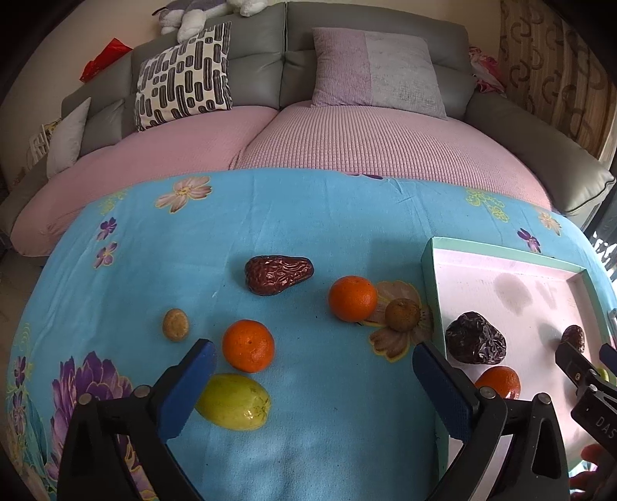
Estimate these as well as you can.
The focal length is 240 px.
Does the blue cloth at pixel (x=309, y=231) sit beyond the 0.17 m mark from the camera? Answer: yes
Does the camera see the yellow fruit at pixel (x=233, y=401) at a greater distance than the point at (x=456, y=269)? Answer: no
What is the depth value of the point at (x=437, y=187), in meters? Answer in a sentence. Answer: The point at (x=437, y=187) sits about 0.289 m away.
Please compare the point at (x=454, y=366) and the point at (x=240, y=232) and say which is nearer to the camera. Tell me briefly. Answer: Closer: the point at (x=454, y=366)
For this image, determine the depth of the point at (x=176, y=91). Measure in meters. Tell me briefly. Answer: Depth: 0.499 m.
